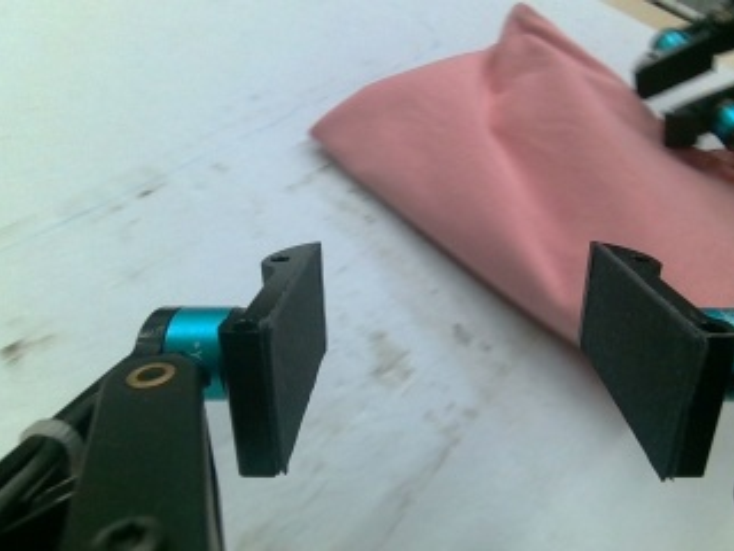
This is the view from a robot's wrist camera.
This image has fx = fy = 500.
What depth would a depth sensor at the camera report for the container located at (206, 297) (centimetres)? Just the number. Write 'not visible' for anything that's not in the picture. not visible
How far is the cloth located at (565, 173) from me, looking through this camera (centimetres)? Just the number. Write 'not visible' for anything that's not in the picture. 21.3
